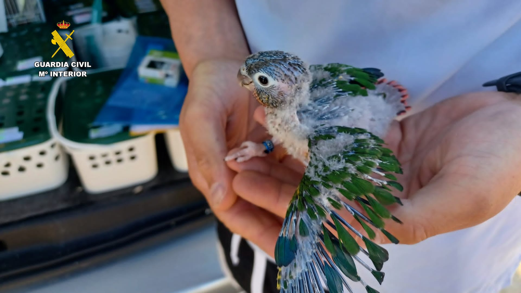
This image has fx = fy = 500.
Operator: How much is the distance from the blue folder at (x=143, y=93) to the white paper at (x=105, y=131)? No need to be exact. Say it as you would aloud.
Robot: thirteen centimetres
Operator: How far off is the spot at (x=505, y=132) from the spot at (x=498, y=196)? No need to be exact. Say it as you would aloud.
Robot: nine centimetres
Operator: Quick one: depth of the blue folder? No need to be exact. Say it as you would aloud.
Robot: one hundred nineteen centimetres
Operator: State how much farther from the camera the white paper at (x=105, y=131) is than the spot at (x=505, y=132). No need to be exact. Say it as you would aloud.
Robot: forty-two centimetres
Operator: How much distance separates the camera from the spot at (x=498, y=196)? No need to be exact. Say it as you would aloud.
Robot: sixty-eight centimetres
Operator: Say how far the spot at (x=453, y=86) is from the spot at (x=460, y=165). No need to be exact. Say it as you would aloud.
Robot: twenty-three centimetres
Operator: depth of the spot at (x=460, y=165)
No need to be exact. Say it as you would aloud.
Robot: sixty-nine centimetres
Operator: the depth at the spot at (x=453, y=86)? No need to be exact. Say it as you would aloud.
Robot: eighty-seven centimetres
